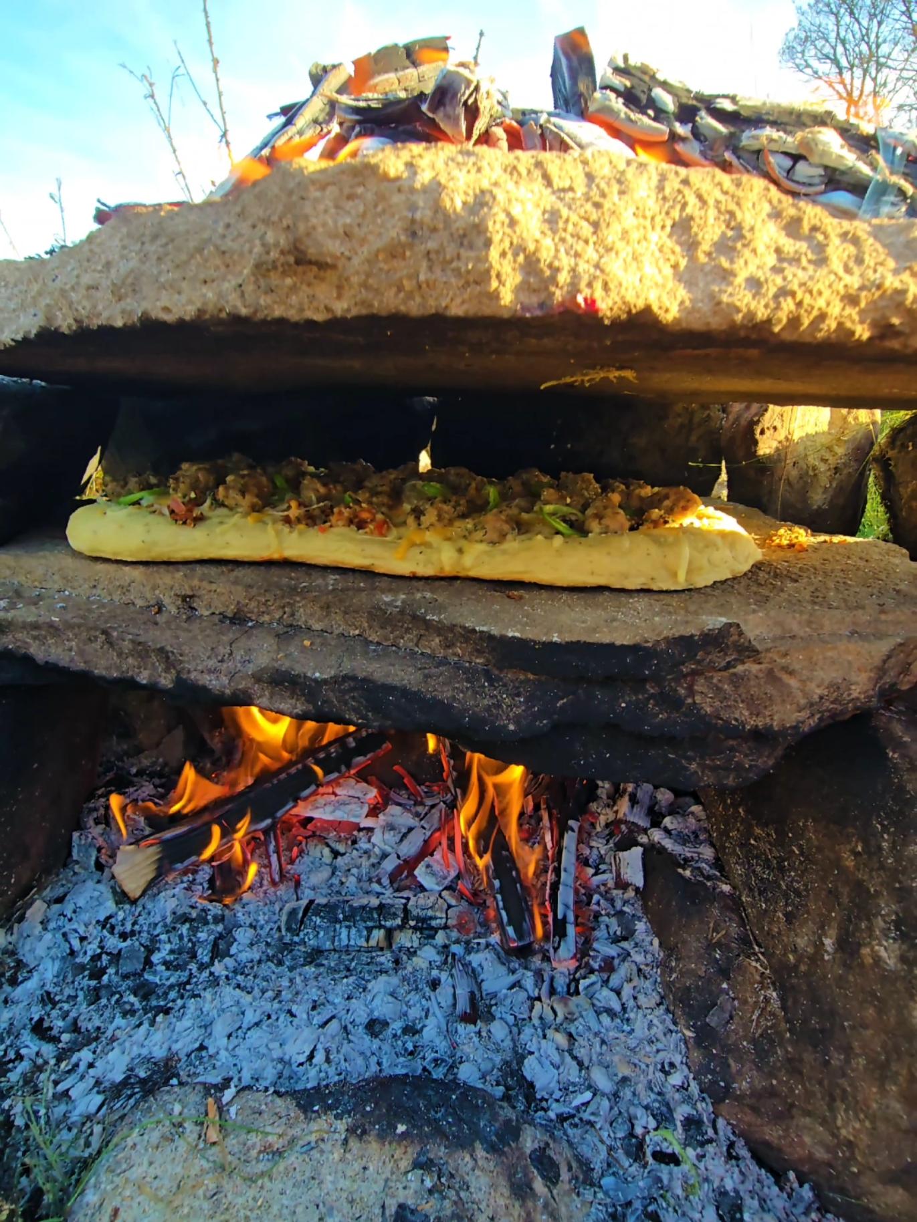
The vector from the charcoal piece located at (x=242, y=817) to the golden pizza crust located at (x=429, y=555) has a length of 163 millimeters.
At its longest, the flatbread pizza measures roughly 300 millimeters.
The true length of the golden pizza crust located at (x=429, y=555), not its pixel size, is 289 millimeters.
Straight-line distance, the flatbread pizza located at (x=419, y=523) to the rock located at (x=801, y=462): 299 millimeters.
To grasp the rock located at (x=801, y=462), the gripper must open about 98 millimeters.
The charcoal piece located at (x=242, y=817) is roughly 47 millimeters across.
